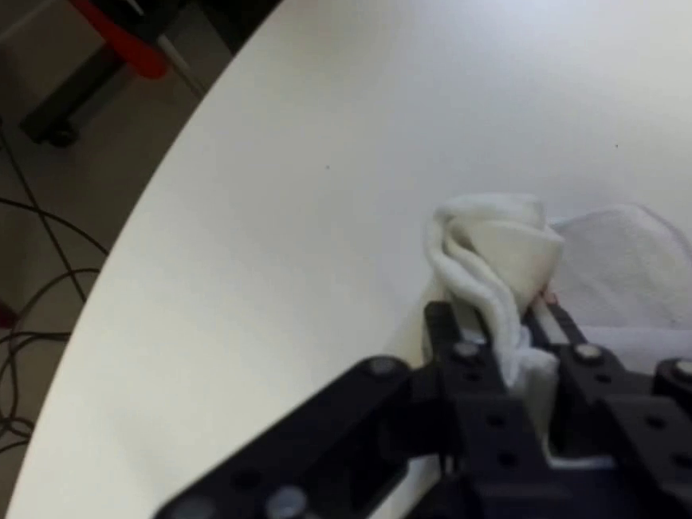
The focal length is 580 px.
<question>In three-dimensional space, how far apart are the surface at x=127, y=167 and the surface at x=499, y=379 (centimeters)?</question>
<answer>133.7 cm</answer>
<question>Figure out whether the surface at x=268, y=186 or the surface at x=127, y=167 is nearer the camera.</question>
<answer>The surface at x=268, y=186</answer>
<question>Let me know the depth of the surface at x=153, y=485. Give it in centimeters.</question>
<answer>22.8 cm</answer>
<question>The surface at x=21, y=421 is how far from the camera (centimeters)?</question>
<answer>117.2 cm</answer>
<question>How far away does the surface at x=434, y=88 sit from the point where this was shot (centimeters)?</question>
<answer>25.4 cm</answer>
